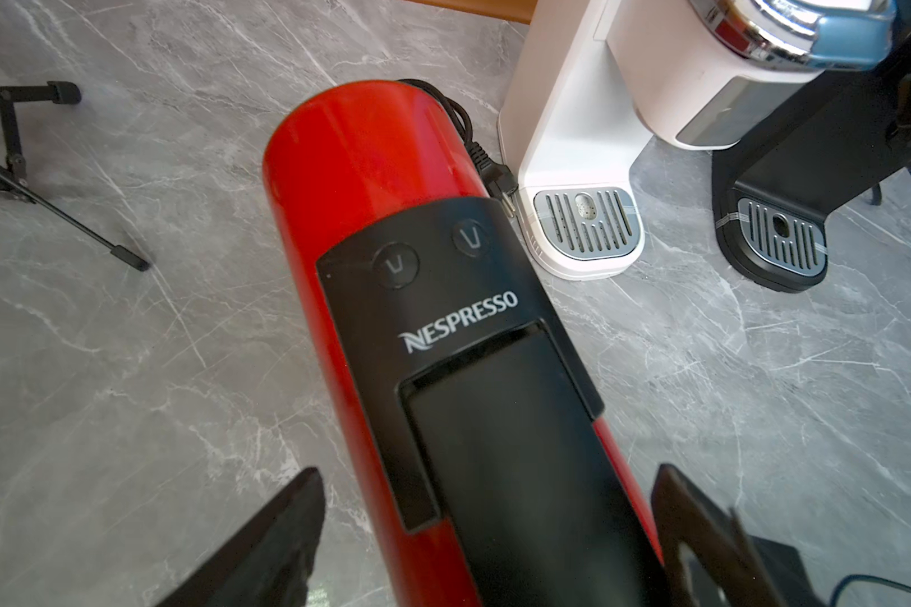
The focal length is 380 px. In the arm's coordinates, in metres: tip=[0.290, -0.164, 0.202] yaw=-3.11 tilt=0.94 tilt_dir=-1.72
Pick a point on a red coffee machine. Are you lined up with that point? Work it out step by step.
Red coffee machine: at (371, 176)
Spot straight below the gripper: (490, 486)
Error right in the image ≈ -0.039 m
Error up in the image ≈ 0.080 m
Image right, in the arm's axes = (cos(yaw), sin(yaw)) = (cos(-3.11), sin(-3.11)) = (-1.000, -0.032)
Image up, in the arm's axes = (-sin(yaw), cos(yaw)) = (0.032, -1.000)
Move = error right · image right + error up · image up = -0.039 · (-1.000, -0.032) + 0.080 · (0.032, -1.000) = (0.042, -0.079) m
New position = tip + move = (0.290, -0.164) + (0.042, -0.079) = (0.332, -0.243) m
Distance to move = √(0.042² + (-0.079)²) = 0.089 m
Lined up (within 0.02 m)? 0.089 ≥ 0.02, so no
